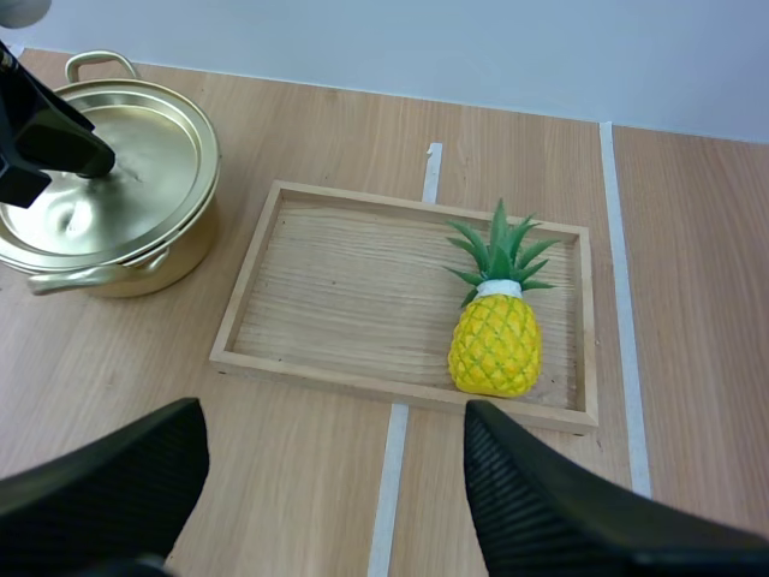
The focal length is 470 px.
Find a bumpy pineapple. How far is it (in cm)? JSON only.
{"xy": [495, 355], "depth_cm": 27.6}
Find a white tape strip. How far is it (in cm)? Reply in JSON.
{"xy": [629, 355], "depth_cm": 34.6}
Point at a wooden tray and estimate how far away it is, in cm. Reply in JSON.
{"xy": [345, 301], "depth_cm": 35.2}
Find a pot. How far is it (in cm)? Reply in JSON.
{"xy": [124, 233], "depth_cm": 30.1}
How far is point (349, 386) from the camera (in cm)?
31.1
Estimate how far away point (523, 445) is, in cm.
8.8
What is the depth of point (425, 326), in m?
0.344
